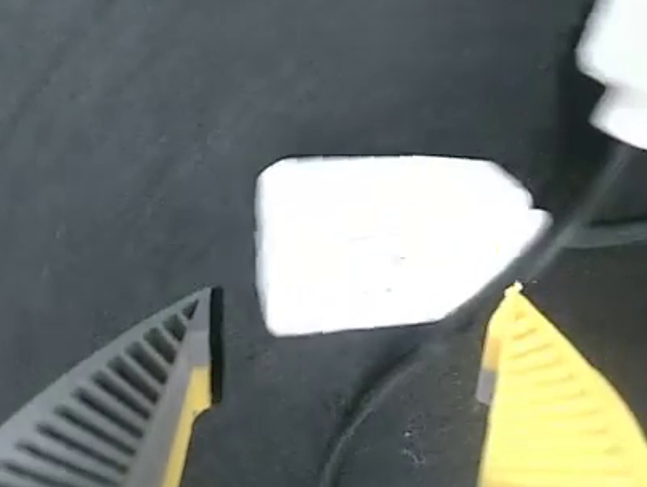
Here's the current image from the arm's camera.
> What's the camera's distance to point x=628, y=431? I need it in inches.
3.9 inches
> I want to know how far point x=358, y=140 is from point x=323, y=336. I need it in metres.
0.049 metres
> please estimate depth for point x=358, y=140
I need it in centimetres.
14.8 centimetres
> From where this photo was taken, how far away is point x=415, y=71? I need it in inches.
5.6 inches
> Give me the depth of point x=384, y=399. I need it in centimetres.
18.2 centimetres
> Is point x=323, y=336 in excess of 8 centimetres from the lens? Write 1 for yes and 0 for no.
1
